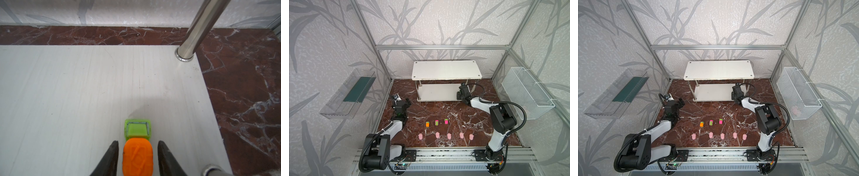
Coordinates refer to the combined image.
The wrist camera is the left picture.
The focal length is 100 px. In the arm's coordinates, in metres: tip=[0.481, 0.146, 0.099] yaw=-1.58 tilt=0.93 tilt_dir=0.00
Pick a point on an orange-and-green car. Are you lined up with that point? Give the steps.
Orange-and-green car: at (137, 153)
Going straight down, the gripper lands at: (135, 145)
Gap right in the image ≈ 0.002 m
Gap up in the image ≈ -0.005 m
Image right, in the arm's axes = (cos(yaw), sin(yaw)) = (cos(-1.58), sin(-1.58)) = (-0.009, -1.000)
Image up, in the arm's axes = (-sin(yaw), cos(yaw)) = (1.000, -0.009)
Move = gap right × image right + gap up × image up = 0.002 × (-0.009, -1.000) + (-0.005) × (1.000, -0.009) = (-0.005, -0.002) m
New position = tip + move = (0.481, 0.146) + (-0.005, -0.002) = (0.476, 0.144) m
Distance to move = √((-0.005)² + (-0.002)²) = 0.005 m
Lined up (within 0.02 m)? 0.005 < 0.02, so yes
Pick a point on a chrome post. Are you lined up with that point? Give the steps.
Chrome post: at (196, 30)
Going straight down, the gripper lands at: (135, 145)
Gap right in the image ≈ 0.076 m
Gap up in the image ≈ 0.119 m
Image right, in the arm's axes = (cos(yaw), sin(yaw)) = (cos(-1.58), sin(-1.58)) = (-0.009, -1.000)
Image up, in the arm's axes = (-sin(yaw), cos(yaw)) = (1.000, -0.009)
Move = gap right × image right + gap up × image up = 0.076 × (-0.009, -1.000) + 0.119 × (1.000, -0.009) = (0.118, -0.077) m
New position = tip + move = (0.481, 0.146) + (0.118, -0.077) = (0.599, 0.069) m
Distance to move = √(0.118² + (-0.077)²) = 0.141 m
Lined up (within 0.02 m)? 0.141 ≥ 0.02, so no
